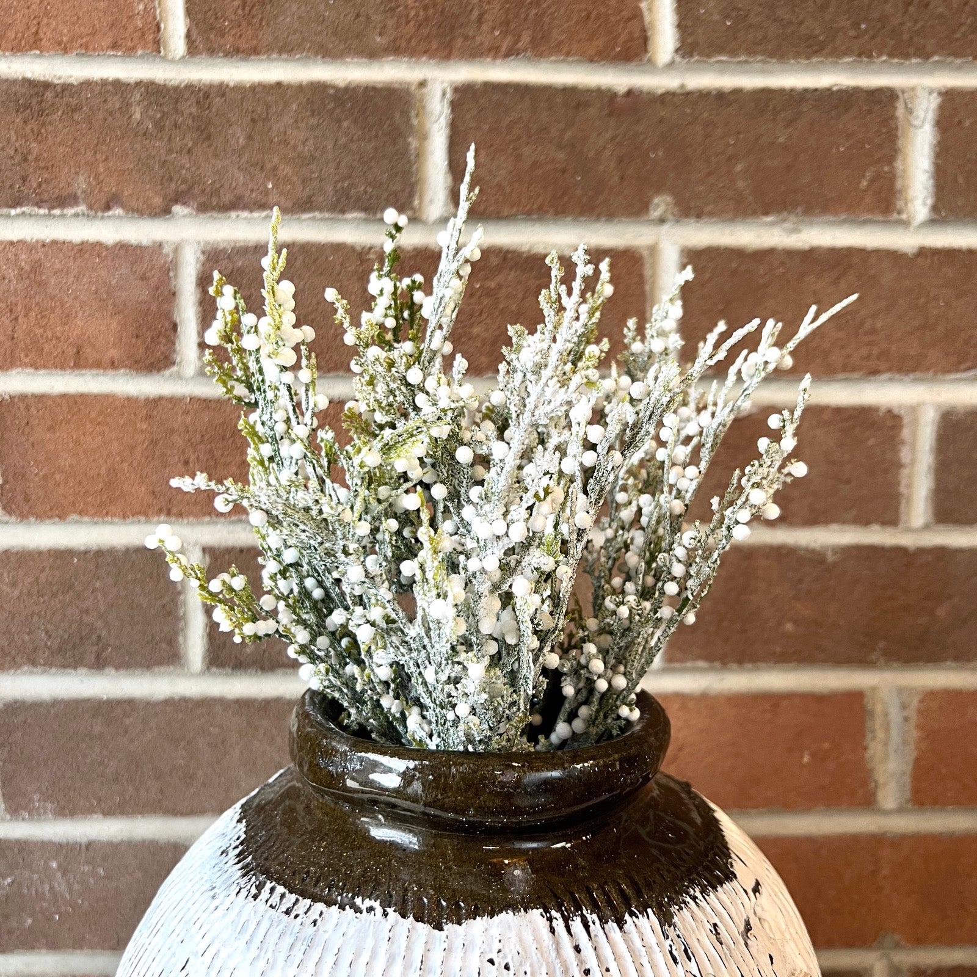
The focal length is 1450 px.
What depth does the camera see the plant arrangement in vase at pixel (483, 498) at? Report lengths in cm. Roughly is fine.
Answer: 48 centimeters
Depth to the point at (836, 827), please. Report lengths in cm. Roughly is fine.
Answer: 73 centimeters
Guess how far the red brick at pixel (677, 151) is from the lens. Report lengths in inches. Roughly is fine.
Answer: 26 inches
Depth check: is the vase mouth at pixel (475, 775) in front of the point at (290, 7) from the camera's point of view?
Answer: yes
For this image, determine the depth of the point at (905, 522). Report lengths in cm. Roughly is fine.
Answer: 71 centimeters
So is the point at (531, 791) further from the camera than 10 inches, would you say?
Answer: yes
